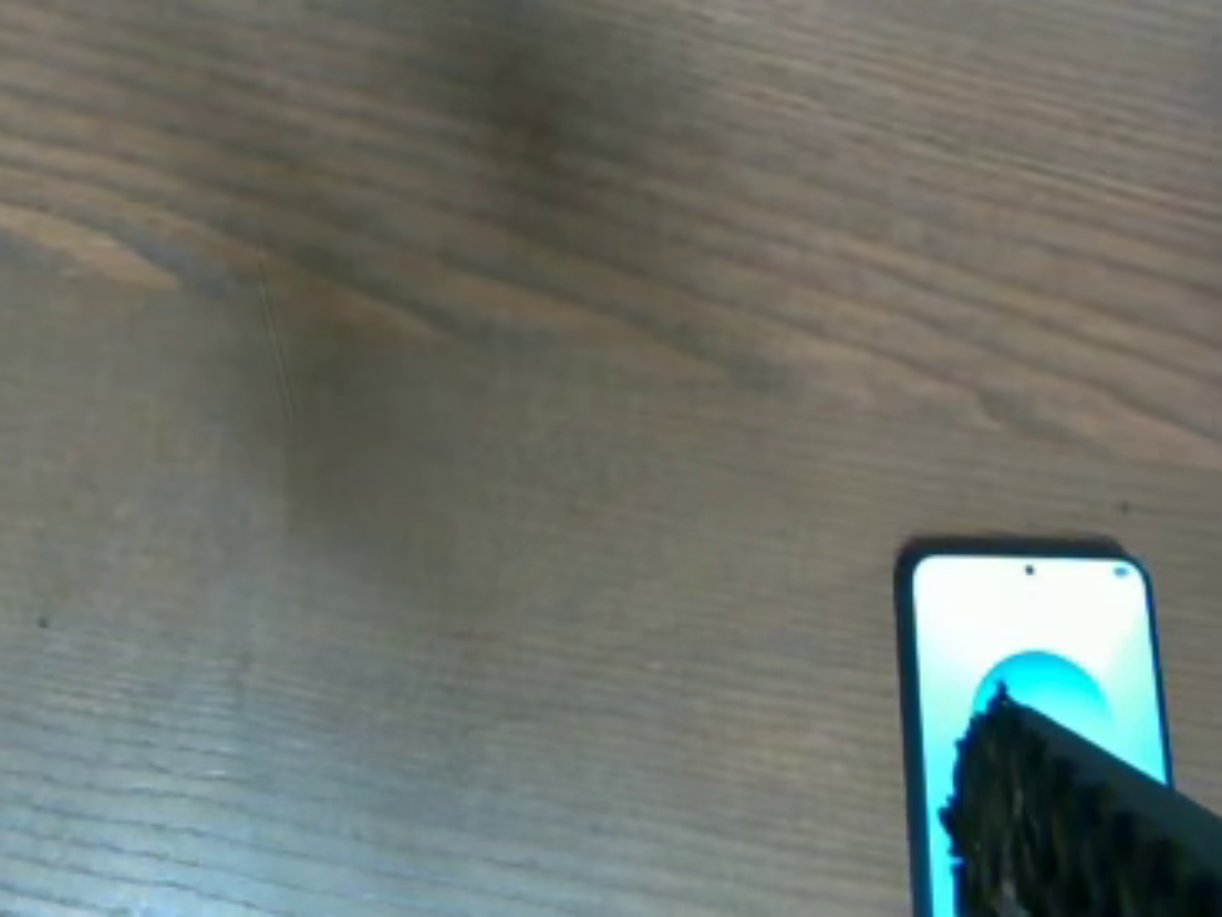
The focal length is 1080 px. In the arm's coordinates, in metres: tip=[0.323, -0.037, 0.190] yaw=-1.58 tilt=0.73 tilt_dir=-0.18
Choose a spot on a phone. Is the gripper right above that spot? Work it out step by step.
Phone: pixel (1024, 609)
Where the gripper would land: (358, 692)
Offset right in the picture ≈ 0.188 m
Offset up in the picture ≈ 0.023 m
Picture right, in the arm's axes = (cos(yaw), sin(yaw)) = (cos(-1.58), sin(-1.58)) = (-0.009, -1.000)
Picture up, in the arm's axes = (-sin(yaw), cos(yaw)) = (1.000, -0.009)
Move = offset right × picture right + offset up × picture up = 0.188 × (-0.009, -1.000) + 0.023 × (1.000, -0.009) = (0.021, -0.188) m
New position = tip + move = (0.323, -0.037) + (0.021, -0.188) = (0.344, -0.225) m
Length of the move = √(0.021² + (-0.188)²) = 0.189 m
Lined up (within 0.02 m)? 0.189 ≥ 0.02, so no
